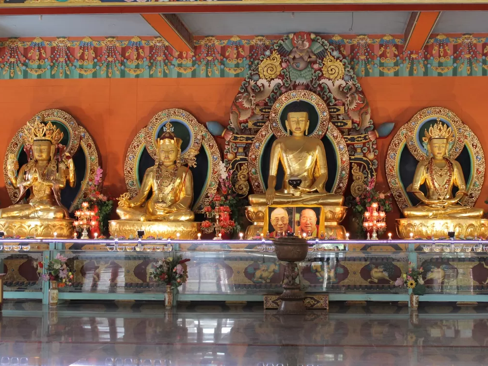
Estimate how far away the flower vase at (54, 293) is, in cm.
878.1
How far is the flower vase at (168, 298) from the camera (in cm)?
860.9
